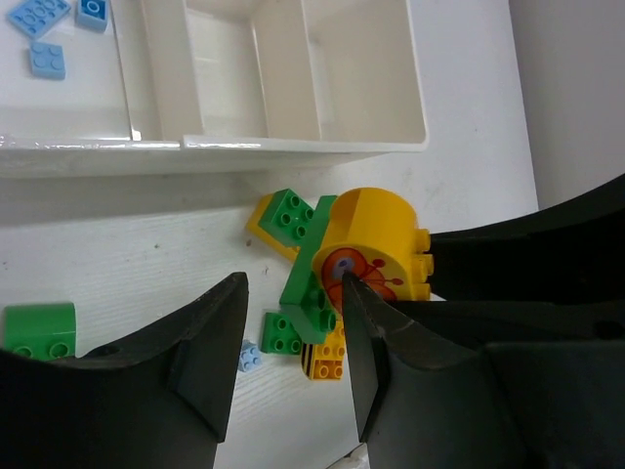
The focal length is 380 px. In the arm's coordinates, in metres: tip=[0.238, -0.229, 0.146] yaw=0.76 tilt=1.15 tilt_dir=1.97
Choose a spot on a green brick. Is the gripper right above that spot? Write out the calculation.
Green brick: at (287, 217)
Going straight down, the gripper lands at: (293, 281)
Offset right in the image ≈ 0.064 m
Offset up in the image ≈ 0.050 m
Image right, in the arm's axes = (cos(yaw), sin(yaw)) = (cos(0.76), sin(0.76)) = (0.725, 0.689)
Image up, in the arm's axes = (-sin(yaw), cos(yaw)) = (-0.689, 0.725)
Move = offset right × image right + offset up × image up = 0.064 × (0.725, 0.689) + 0.050 × (-0.689, 0.725) = (0.012, 0.080) m
Goal = tip + move = (0.238, -0.229) + (0.012, 0.080) = (0.250, -0.149) m
Distance to move = √(0.012² + 0.080²) = 0.081 m
Lined up (within 0.02 m)? 0.081 ≥ 0.02, so no
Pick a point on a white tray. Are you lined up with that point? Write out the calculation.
White tray: at (191, 85)
Going straight down, the gripper lands at: (293, 281)
Offset right in the image ≈ -0.019 m
Offset up in the image ≈ 0.111 m
Image right, in the arm's axes = (cos(yaw), sin(yaw)) = (cos(0.76), sin(0.76)) = (0.725, 0.689)
Image up, in the arm's axes = (-sin(yaw), cos(yaw)) = (-0.689, 0.725)
Move = offset right × image right + offset up × image up = -0.019 × (0.725, 0.689) + 0.111 × (-0.689, 0.725) = (-0.090, 0.067) m
Goal = tip + move = (0.238, -0.229) + (-0.090, 0.067) = (0.148, -0.162) m
Distance to move = √((-0.090)² + 0.067²) = 0.112 m
Lined up (within 0.02 m)? 0.112 ≥ 0.02, so no
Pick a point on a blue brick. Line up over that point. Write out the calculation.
Blue brick: at (46, 59)
Going straight down, the gripper lands at: (293, 281)
Offset right in the image ≈ -0.085 m
Offset up in the image ≈ 0.129 m
Image right, in the arm's axes = (cos(yaw), sin(yaw)) = (cos(0.76), sin(0.76)) = (0.725, 0.689)
Image up, in the arm's axes = (-sin(yaw), cos(yaw)) = (-0.689, 0.725)
Move = offset right × image right + offset up × image up = -0.085 × (0.725, 0.689) + 0.129 × (-0.689, 0.725) = (-0.151, 0.035) m
Goal = tip + move = (0.238, -0.229) + (-0.151, 0.035) = (0.087, -0.194) m
Distance to move = √((-0.151)² + 0.035²) = 0.155 m
Lined up before moving (within 0.02 m)? 0.155 ≥ 0.02, so no
